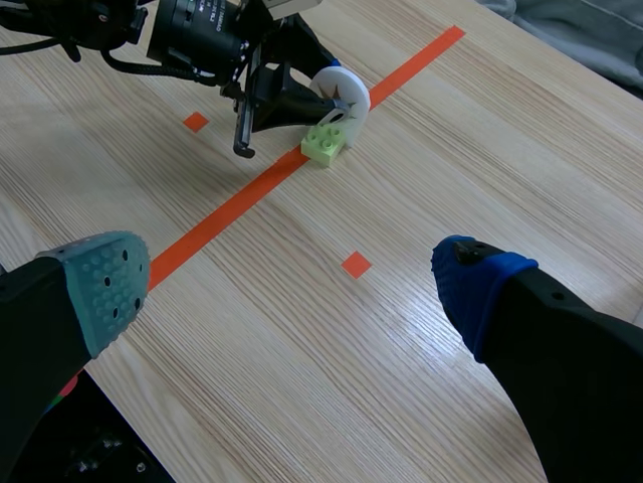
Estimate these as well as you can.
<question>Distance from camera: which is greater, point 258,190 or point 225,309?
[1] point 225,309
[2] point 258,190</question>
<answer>[2]</answer>
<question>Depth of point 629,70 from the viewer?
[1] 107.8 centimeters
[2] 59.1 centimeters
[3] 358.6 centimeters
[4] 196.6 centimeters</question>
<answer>[2]</answer>
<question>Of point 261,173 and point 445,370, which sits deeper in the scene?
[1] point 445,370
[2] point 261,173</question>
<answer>[2]</answer>
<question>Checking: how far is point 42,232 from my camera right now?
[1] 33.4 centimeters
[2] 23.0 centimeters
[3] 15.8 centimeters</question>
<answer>[1]</answer>
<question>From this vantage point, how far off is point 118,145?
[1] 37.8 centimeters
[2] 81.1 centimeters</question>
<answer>[1]</answer>
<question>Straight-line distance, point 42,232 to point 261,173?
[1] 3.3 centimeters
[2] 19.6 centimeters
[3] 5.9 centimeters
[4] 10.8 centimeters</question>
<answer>[2]</answer>
